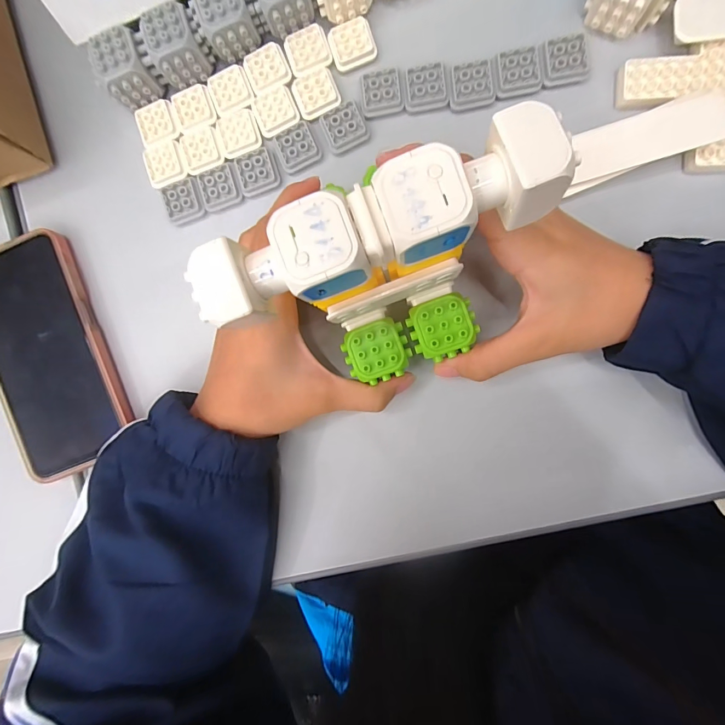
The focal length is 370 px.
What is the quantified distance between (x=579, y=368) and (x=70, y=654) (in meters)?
0.337

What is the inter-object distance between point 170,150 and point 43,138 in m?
0.098

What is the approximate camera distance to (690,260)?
17.8 centimetres

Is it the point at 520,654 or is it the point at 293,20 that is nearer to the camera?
the point at 520,654

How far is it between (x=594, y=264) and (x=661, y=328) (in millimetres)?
44

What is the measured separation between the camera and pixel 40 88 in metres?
0.275

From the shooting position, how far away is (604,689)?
0.182 metres

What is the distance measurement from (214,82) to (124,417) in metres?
0.236

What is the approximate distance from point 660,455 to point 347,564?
21.1 cm

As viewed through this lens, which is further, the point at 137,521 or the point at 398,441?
the point at 398,441

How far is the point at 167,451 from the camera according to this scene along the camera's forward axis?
0.213m

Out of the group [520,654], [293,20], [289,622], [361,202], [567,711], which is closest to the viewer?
[361,202]

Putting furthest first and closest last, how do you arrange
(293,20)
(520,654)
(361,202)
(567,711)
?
1. (293,20)
2. (520,654)
3. (567,711)
4. (361,202)

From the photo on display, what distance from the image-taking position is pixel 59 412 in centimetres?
26.8

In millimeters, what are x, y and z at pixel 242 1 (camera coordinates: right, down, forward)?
(-71, -214, 222)

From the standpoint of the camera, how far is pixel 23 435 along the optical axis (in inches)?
10.49

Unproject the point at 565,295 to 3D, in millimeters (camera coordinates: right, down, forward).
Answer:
(99, -33, 181)

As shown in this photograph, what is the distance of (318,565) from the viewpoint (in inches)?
10.09

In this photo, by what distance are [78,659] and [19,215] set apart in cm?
30.0

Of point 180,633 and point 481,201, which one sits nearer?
point 481,201

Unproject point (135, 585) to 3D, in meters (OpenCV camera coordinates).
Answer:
(-0.125, 0.122, 0.206)

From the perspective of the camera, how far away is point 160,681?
22.0cm

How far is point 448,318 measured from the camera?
0.201 metres
